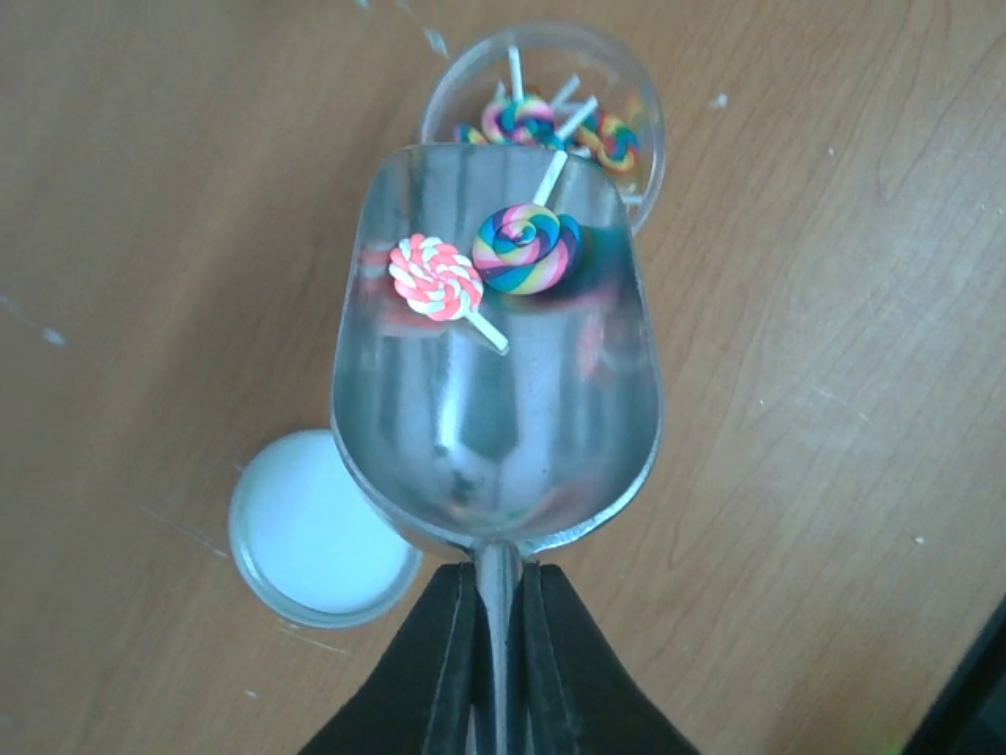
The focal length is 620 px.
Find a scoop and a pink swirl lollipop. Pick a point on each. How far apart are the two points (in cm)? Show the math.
Scoop: at (491, 455), depth ≈ 11.6 cm
Pink swirl lollipop: at (437, 282), depth ≈ 12.9 cm
Gap in the image plane ≈ 3.6 cm
Depth gap = 12.9 − 11.6 = 1.3 cm
Distance = √(gap in the image plane² + depth gap²) = √(3.6² + 1.3²) = 3.8 cm
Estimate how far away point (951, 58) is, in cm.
24.5
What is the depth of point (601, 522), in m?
0.098
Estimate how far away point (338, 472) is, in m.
0.269
